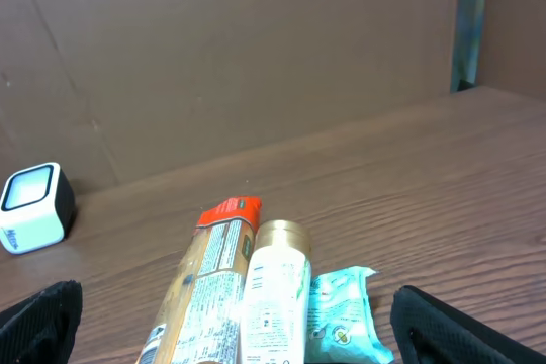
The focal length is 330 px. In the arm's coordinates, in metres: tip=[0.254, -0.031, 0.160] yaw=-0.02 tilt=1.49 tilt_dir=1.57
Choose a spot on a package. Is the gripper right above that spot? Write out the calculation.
Package: at (195, 328)
Spot straight below the gripper: below the image
Gap right in the image ≈ -0.057 m
Gap up in the image ≈ 0.083 m
Image right, in the arm's axes = (cos(yaw), sin(yaw)) = (cos(-0.02), sin(-0.02)) = (1.000, -0.020)
Image up, in the arm's axes = (-sin(yaw), cos(yaw)) = (0.020, 1.000)
Move = gap right × image right + gap up × image up = -0.057 × (1.000, -0.020) + 0.083 × (0.020, 1.000) = (-0.055, 0.084) m
New position = tip + move = (0.254, -0.031) + (-0.055, 0.084) = (0.199, 0.053) m
Length of the move = √((-0.055)² + 0.084²) = 0.100 m
Lined up (within 0.02 m)? 0.100 ≥ 0.02, so no
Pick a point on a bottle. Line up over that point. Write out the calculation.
Bottle: at (278, 276)
Spot straight below the gripper: below the image
Gap right in the image ≈ 0.006 m
Gap up in the image ≈ 0.106 m
Image right, in the arm's axes = (cos(yaw), sin(yaw)) = (cos(-0.02), sin(-0.02)) = (1.000, -0.020)
Image up, in the arm's axes = (-sin(yaw), cos(yaw)) = (0.020, 1.000)
Move = gap right × image right + gap up × image up = 0.006 × (1.000, -0.020) + 0.106 × (0.020, 1.000) = (0.008, 0.106) m
New position = tip + move = (0.254, -0.031) + (0.008, 0.106) = (0.262, 0.075) m
Length of the move = √(0.008² + 0.106²) = 0.106 m
Already lined up (within 0.02 m)? 0.106 ≥ 0.02, so no
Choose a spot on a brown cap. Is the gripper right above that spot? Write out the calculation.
Brown cap: at (281, 233)
Spot straight below the gripper: below the image
Gap right in the image ≈ 0.013 m
Gap up in the image ≈ 0.143 m
Image right, in the arm's axes = (cos(yaw), sin(yaw)) = (cos(-0.02), sin(-0.02)) = (1.000, -0.020)
Image up, in the arm's axes = (-sin(yaw), cos(yaw)) = (0.020, 1.000)
Move = gap right × image right + gap up × image up = 0.013 × (1.000, -0.020) + 0.143 × (0.020, 1.000) = (0.016, 0.143) m
New position = tip + move = (0.254, -0.031) + (0.016, 0.143) = (0.270, 0.112) m
Length of the move = √(0.016² + 0.143²) = 0.144 m
Lined up (within 0.02 m)? 0.144 ≥ 0.02, so no
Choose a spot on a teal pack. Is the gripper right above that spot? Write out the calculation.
Teal pack: at (344, 342)
Spot straight below the gripper: below the image
Gap right in the image ≈ 0.042 m
Gap up in the image ≈ 0.079 m
Image right, in the arm's axes = (cos(yaw), sin(yaw)) = (cos(-0.02), sin(-0.02)) = (1.000, -0.020)
Image up, in the arm's axes = (-sin(yaw), cos(yaw)) = (0.020, 1.000)
Move = gap right × image right + gap up × image up = 0.042 × (1.000, -0.020) + 0.079 × (0.020, 1.000) = (0.044, 0.078) m
New position = tip + move = (0.254, -0.031) + (0.044, 0.078) = (0.298, 0.047) m
Length of the move = √(0.044² + 0.078²) = 0.090 m
Lined up (within 0.02 m)? 0.090 ≥ 0.02, so no
